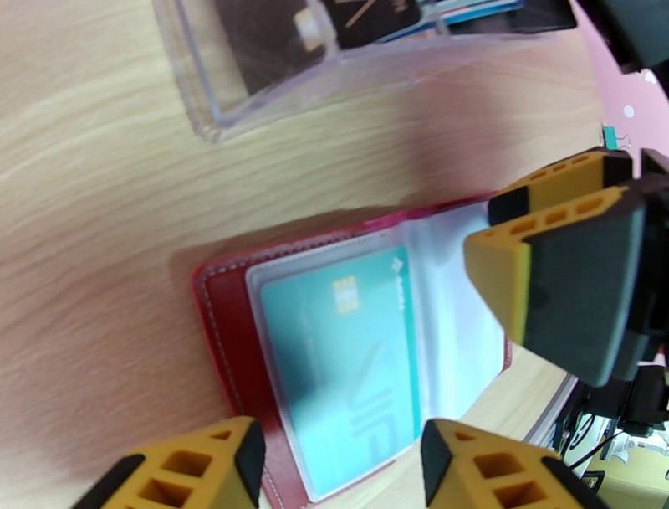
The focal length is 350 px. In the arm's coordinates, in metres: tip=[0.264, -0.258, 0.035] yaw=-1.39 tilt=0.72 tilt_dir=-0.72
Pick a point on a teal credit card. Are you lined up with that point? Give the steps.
Teal credit card: pixel (339, 319)
Where the gripper would land if lowered straight down: (306, 407)
Gap right in the image ≈ 0.011 m
Gap up in the image ≈ 0.028 m
Image right, in the arm's axes = (cos(yaw), sin(yaw)) = (cos(-1.39), sin(-1.39)) = (0.180, -0.984)
Image up, in the arm's axes = (-sin(yaw), cos(yaw)) = (0.984, 0.180)
Move = gap right × image right + gap up × image up = 0.011 × (0.180, -0.984) + 0.028 × (0.984, 0.180) = (0.030, -0.006) m
Goal = tip + move = (0.264, -0.258) + (0.030, -0.006) = (0.294, -0.264) m
Length of the move = √(0.030² + (-0.006)²) = 0.031 m
Lined up (within 0.02 m)? 0.031 ≥ 0.02, so no
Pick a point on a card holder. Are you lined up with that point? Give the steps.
Card holder: pixel (354, 335)
Where the gripper would land if lowered straight down: (306, 407)
Gap right in the image ≈ 0.017 m
Gap up in the image ≈ 0.022 m
Image right, in the arm's axes = (cos(yaw), sin(yaw)) = (cos(-1.39), sin(-1.39)) = (0.180, -0.984)
Image up, in the arm's axes = (-sin(yaw), cos(yaw)) = (0.984, 0.180)
Move = gap right × image right + gap up × image up = 0.017 × (0.180, -0.984) + 0.022 × (0.984, 0.180) = (0.025, -0.013) m
Goal = tip + move = (0.264, -0.258) + (0.025, -0.013) = (0.289, -0.271) m
Length of the move = √(0.025² + (-0.013)²) = 0.028 m
Lined up (within 0.02 m)? 0.028 ≥ 0.02, so no
